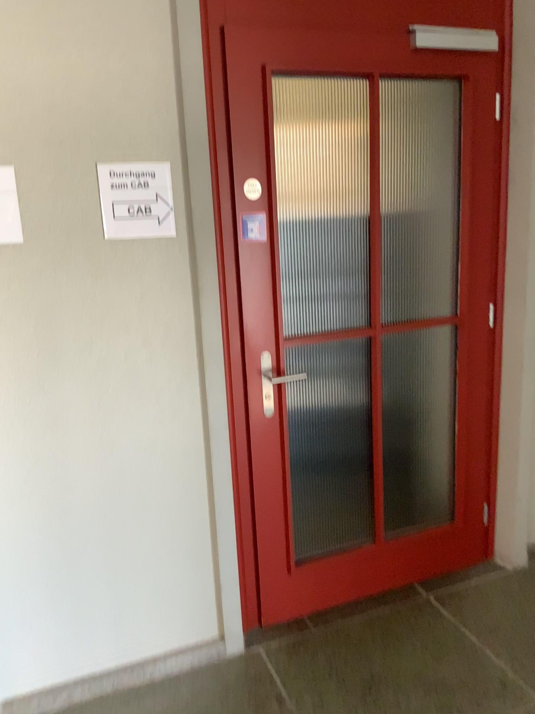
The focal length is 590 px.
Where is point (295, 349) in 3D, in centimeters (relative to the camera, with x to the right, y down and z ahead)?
(10, 0, 213)

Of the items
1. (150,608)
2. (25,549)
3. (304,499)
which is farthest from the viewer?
(304,499)

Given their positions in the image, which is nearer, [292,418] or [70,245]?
[70,245]

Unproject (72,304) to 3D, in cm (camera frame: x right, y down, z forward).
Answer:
(-58, -13, 176)

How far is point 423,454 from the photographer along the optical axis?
2693 mm

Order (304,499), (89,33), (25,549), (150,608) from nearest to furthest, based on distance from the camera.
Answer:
(89,33)
(25,549)
(150,608)
(304,499)

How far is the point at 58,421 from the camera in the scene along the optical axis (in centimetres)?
181

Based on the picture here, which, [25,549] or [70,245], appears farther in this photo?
[25,549]

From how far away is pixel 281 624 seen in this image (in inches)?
89.6

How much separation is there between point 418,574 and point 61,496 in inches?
59.6

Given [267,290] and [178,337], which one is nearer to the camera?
[178,337]

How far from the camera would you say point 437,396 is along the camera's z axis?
271cm

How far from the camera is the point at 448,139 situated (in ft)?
7.46

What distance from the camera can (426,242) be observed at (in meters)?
2.54

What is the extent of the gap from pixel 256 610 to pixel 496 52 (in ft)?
7.37

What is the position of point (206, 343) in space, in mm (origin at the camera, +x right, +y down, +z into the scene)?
(-197, -20, 1945)

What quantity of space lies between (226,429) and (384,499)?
0.76 meters

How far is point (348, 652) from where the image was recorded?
6.91ft

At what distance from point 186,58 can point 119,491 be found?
1.34 meters

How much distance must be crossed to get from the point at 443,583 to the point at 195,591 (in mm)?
1068

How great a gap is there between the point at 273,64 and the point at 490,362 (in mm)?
1431

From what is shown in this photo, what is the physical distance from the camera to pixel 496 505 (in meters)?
2.58

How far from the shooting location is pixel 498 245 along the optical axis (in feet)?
7.66
